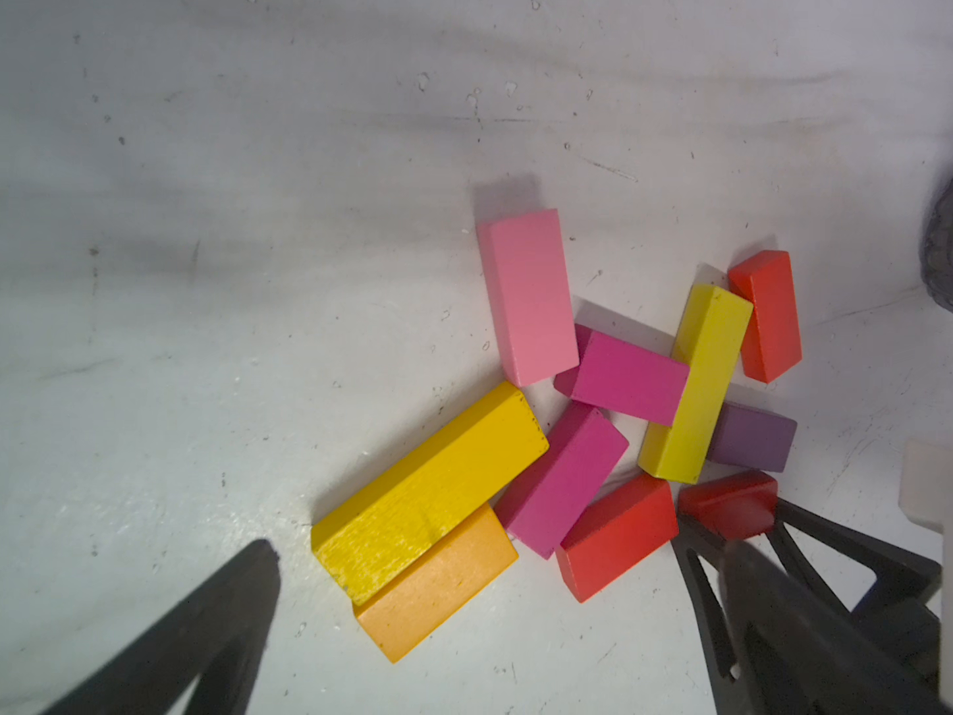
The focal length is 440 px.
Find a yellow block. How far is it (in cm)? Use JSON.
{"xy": [718, 312], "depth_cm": 20.8}
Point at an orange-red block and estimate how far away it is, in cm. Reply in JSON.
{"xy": [626, 524], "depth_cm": 20.5}
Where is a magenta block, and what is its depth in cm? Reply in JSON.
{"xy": [543, 502], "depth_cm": 18.3}
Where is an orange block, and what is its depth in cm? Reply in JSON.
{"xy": [463, 562], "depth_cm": 17.3}
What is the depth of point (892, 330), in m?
0.294
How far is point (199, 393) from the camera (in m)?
0.141
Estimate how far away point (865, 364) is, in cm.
28.6
